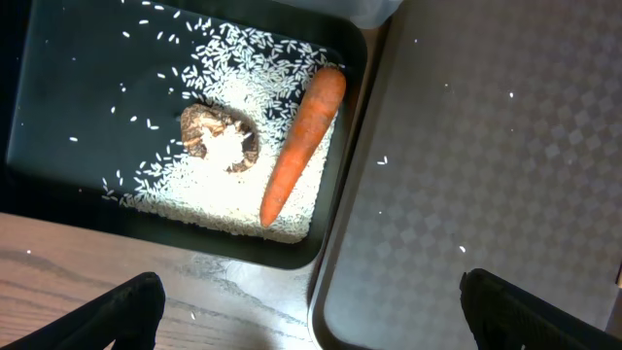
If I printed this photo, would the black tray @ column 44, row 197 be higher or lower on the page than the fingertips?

The black tray @ column 44, row 197 is higher in the photo.

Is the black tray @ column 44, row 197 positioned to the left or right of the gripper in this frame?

With respect to the fingers, the black tray @ column 44, row 197 is located on the left.

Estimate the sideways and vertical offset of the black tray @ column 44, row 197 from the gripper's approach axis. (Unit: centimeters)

In the gripper frame, pointing the fingers straight at the black tray @ column 44, row 197 calls for a shift of 21.6cm left and 5.5cm down.

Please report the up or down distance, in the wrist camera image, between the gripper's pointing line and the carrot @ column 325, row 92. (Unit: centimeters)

Aligning the fingers with the carrot, as seen in the wrist camera, takes a vertical move of 2.5cm up.

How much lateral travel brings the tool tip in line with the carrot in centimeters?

Seen from the wrist camera, the carrot is offset from the fingertips by 0.9cm right.

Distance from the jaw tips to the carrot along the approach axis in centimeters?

Along the tool axis, the carrot sits beyond the tool tip by 16.4cm.

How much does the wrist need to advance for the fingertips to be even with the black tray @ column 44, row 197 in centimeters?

Ignoring sideways offset, the black tray @ column 44, row 197 is ahead of the fingertips along the tool axis by 14.7cm.

